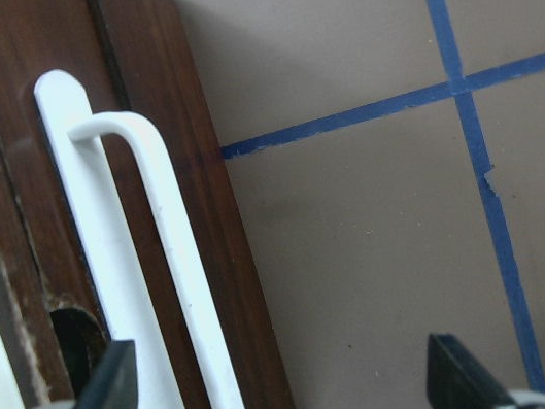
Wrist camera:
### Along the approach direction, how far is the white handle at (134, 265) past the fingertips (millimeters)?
Still 32 millimeters.

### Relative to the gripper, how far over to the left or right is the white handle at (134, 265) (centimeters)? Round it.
My estimate is 6 centimeters left.

